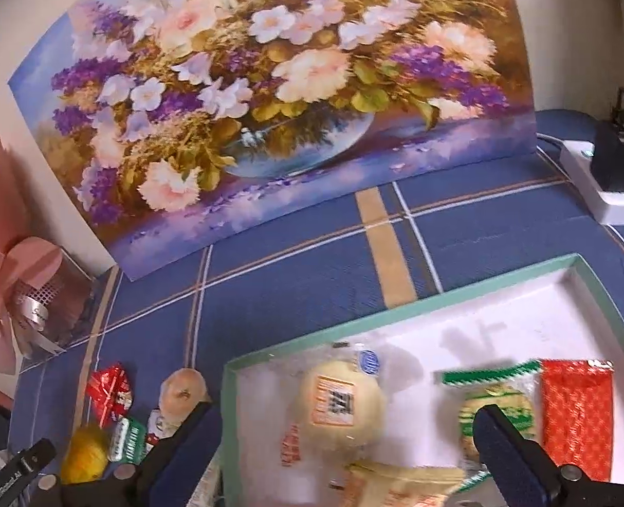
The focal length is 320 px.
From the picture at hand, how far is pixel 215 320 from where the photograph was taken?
0.305 metres

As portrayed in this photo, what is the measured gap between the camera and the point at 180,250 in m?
0.402

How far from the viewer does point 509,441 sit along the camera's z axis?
64mm

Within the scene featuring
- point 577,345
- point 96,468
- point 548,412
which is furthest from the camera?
point 96,468

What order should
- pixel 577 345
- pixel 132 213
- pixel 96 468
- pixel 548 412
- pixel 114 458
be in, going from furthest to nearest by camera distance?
1. pixel 132 213
2. pixel 96 468
3. pixel 114 458
4. pixel 577 345
5. pixel 548 412

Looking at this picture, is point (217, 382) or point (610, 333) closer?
point (610, 333)

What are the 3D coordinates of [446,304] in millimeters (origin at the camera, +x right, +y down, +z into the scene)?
(94, 33, 204)

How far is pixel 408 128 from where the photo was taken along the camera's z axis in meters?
0.311

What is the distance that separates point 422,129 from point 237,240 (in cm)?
24.8

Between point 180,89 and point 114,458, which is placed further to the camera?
point 180,89

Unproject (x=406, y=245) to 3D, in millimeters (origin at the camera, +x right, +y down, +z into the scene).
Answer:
(85, -9, 279)

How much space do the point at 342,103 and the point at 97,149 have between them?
29.0 centimetres

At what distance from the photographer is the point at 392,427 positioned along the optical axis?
178 millimetres

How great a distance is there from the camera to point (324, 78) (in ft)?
0.933

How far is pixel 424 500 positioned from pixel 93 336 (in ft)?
1.600

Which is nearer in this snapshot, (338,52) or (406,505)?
(406,505)

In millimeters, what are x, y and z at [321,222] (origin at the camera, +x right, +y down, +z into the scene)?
(10, -33, 342)

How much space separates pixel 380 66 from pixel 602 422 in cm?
35.1

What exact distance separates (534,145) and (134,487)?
44.5 centimetres

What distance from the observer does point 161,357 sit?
0.303 m

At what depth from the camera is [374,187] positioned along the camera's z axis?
351mm

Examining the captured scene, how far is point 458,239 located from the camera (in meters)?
0.262

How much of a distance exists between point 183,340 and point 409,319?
231 millimetres
